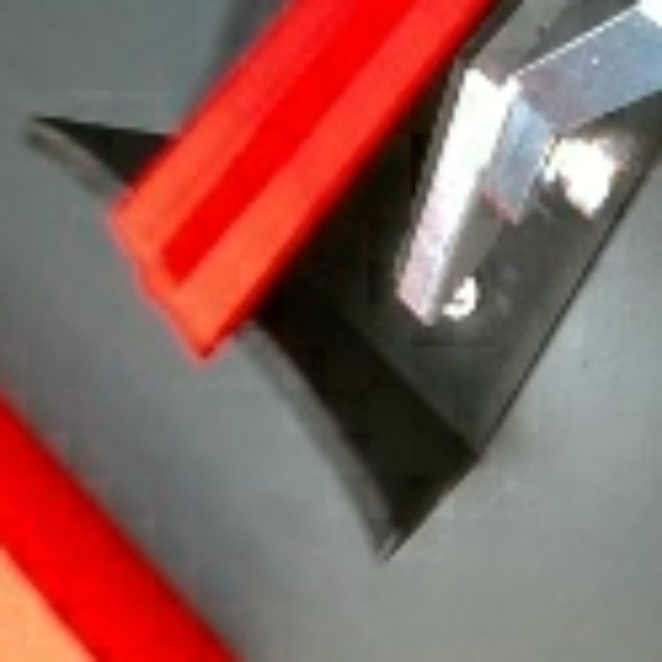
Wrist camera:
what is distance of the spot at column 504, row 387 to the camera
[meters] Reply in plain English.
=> From the lens, the spot at column 504, row 387 is about 0.236 meters away.
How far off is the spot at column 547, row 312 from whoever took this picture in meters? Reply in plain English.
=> The spot at column 547, row 312 has a depth from the camera of 0.230 meters.
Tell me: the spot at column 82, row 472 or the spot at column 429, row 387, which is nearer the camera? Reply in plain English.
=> In this photo, of the spot at column 82, row 472 and the spot at column 429, row 387, the one closer to the camera is the spot at column 429, row 387.
